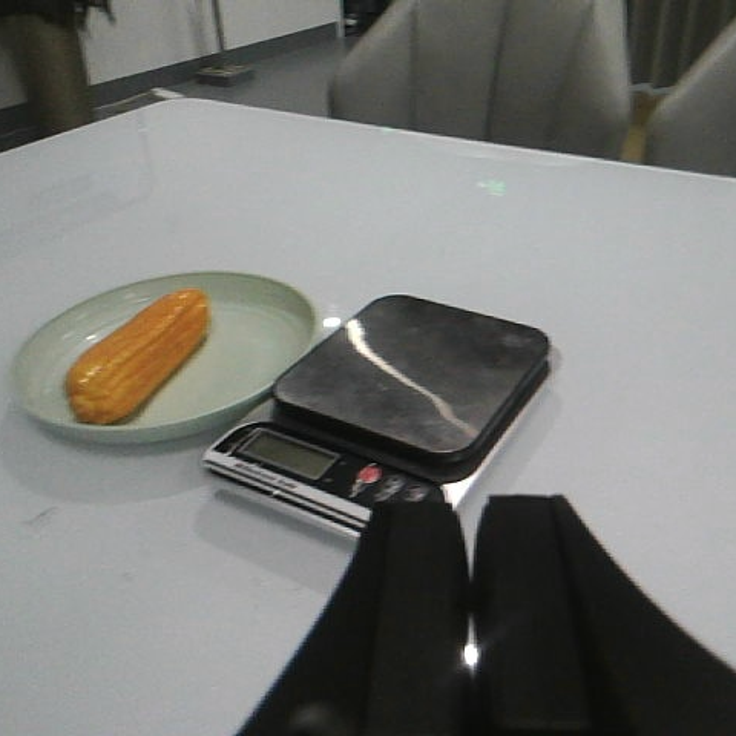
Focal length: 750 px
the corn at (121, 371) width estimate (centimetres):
5
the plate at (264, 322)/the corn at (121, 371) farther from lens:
plate
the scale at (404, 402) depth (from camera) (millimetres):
435
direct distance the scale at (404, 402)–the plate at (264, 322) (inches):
7
